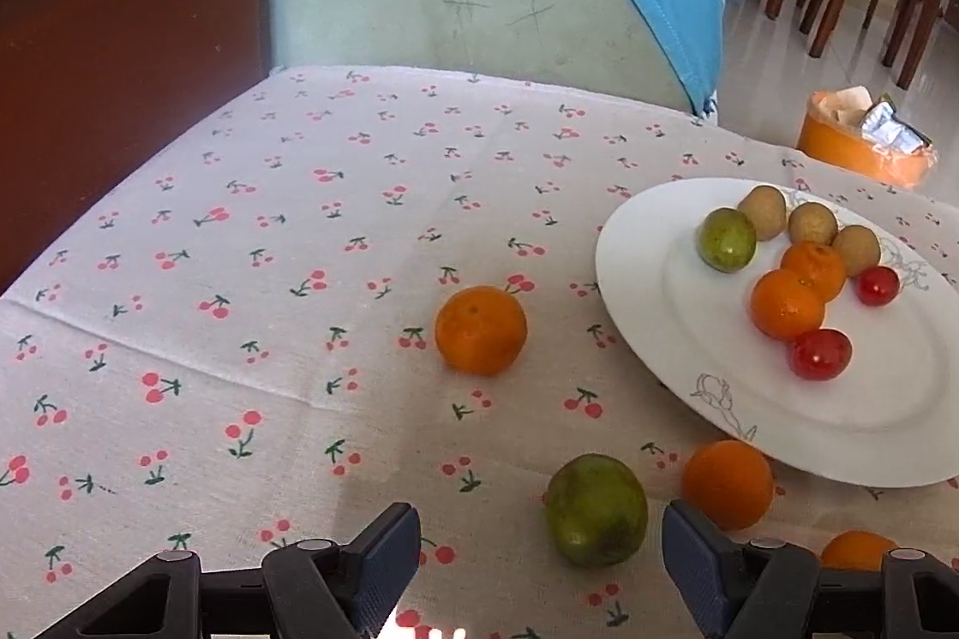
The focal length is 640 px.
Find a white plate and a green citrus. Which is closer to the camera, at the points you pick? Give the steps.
White plate: at (930, 438), depth ≈ 22.4 cm
Green citrus: at (596, 510), depth ≈ 17.3 cm
Compare the depths: 17.3 < 22.4
Closer: green citrus
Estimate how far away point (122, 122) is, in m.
0.280
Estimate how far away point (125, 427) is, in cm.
18.8
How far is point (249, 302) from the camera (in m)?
0.239
